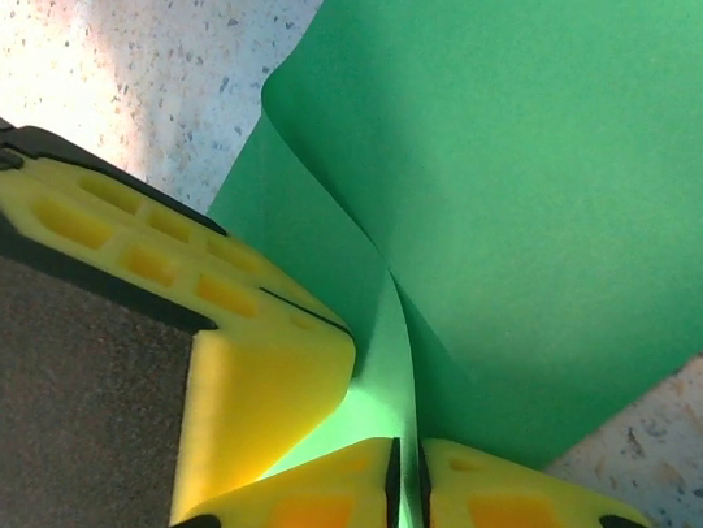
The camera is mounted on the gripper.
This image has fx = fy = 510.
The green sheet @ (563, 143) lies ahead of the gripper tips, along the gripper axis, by 1.2 cm.
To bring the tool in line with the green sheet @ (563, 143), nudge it right.
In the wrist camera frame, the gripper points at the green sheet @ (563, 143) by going up.
